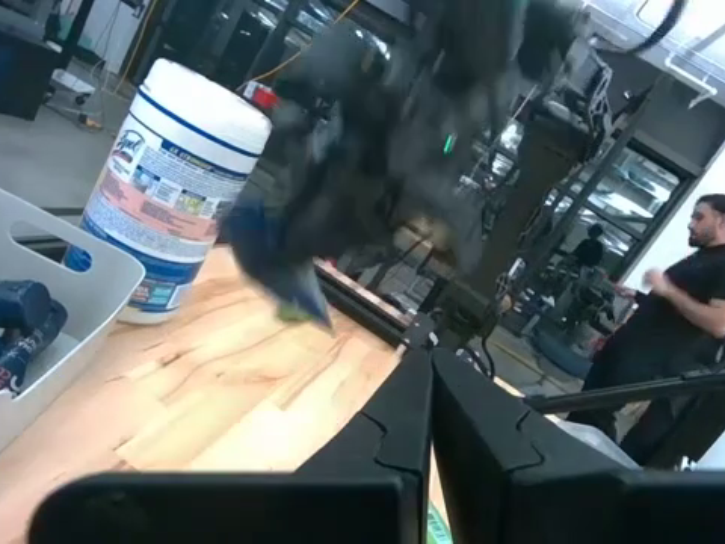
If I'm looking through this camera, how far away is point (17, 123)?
3.48 m.

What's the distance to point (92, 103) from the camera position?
4.26 m.

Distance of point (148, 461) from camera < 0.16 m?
No.

